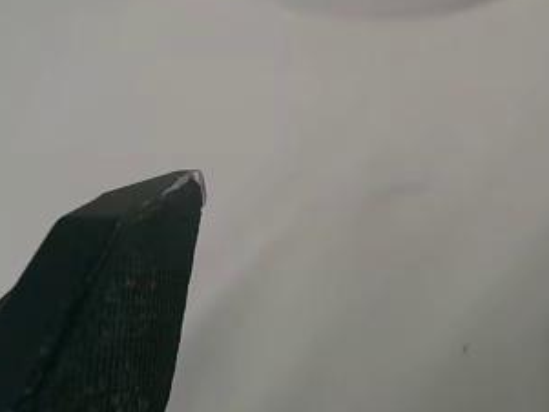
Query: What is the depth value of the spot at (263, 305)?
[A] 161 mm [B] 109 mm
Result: A
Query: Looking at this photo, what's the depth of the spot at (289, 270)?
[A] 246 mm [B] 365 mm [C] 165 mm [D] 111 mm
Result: C
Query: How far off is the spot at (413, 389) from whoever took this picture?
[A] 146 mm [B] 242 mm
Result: A
